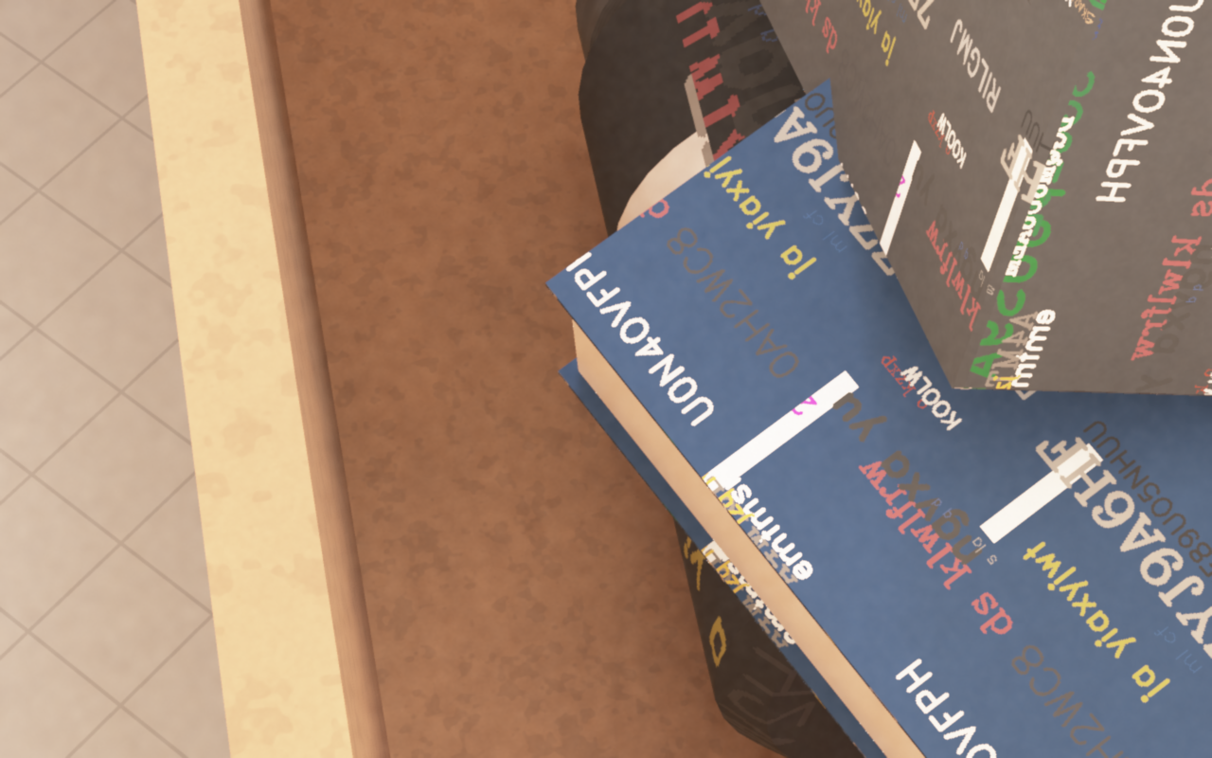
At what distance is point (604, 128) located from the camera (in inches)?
16.98

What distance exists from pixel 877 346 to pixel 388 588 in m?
0.144

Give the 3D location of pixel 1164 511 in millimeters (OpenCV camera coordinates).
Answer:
(60, 14, 309)

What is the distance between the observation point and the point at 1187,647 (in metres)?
0.304

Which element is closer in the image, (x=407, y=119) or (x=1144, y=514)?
(x=1144, y=514)

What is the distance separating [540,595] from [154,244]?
0.316ft

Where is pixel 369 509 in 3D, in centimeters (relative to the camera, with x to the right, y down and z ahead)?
(-3.7, 2.0, 44.8)

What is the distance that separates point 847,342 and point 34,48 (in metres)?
0.235

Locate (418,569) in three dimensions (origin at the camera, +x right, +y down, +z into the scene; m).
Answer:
(-0.029, 0.030, 0.442)

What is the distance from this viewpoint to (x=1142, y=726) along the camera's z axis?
0.302 m

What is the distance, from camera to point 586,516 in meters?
0.447

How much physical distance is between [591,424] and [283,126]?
7.1cm

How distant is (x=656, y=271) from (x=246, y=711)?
0.307 ft

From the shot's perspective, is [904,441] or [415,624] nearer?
[904,441]

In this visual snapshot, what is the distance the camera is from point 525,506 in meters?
0.448

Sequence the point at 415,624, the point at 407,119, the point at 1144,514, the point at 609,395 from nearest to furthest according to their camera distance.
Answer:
the point at 1144,514 → the point at 609,395 → the point at 415,624 → the point at 407,119

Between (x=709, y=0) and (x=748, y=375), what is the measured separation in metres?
0.117

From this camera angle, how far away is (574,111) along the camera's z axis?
49.1 centimetres

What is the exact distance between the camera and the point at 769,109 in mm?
405

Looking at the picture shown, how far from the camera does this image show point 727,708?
0.394 metres

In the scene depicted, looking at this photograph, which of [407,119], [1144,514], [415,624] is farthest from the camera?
[407,119]

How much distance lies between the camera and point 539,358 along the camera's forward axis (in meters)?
0.463
